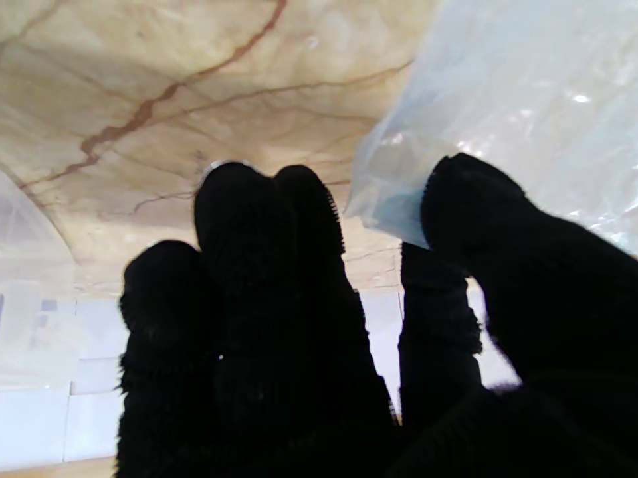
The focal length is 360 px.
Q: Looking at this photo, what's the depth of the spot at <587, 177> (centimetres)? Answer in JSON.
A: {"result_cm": 13.9}
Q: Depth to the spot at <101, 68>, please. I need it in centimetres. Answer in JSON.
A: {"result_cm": 9.5}
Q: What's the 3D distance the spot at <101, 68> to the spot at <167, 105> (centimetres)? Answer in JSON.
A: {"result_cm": 1.8}
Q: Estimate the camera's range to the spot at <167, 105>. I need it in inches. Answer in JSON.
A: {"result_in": 4.3}
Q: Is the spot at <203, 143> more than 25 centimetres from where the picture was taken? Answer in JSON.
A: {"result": false}
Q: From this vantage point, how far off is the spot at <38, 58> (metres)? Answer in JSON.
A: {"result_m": 0.091}
